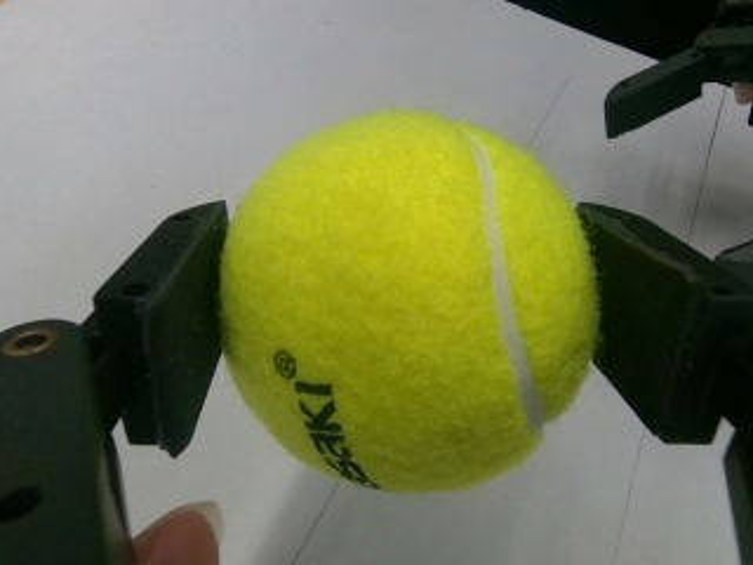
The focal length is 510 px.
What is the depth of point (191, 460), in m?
0.166
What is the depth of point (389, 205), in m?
0.076
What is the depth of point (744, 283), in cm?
7.6
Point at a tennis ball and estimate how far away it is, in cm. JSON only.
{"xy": [410, 314], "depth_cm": 7.4}
